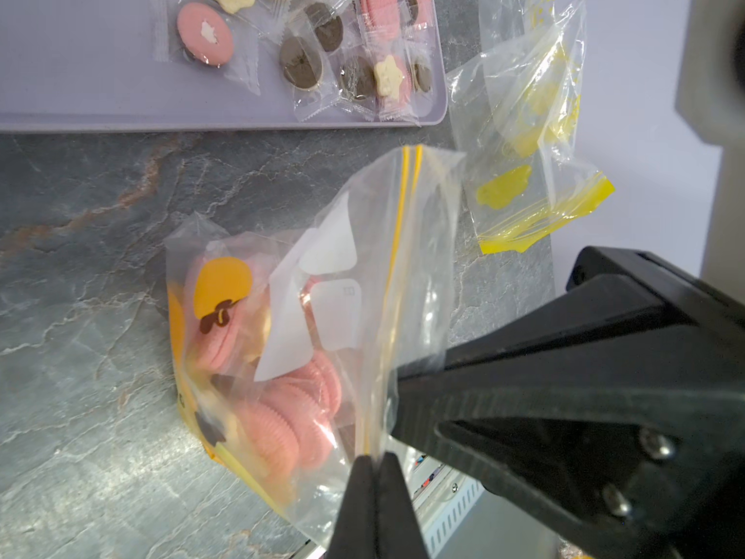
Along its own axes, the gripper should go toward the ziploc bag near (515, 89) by 0.15 m to the right and 0.10 m up.
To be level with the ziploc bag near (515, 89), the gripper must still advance 0.32 m.
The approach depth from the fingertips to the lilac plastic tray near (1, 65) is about 0.11 m.
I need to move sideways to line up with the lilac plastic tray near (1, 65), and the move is 0.16 m to the left.
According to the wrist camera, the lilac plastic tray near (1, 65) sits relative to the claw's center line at 0.10 m up.
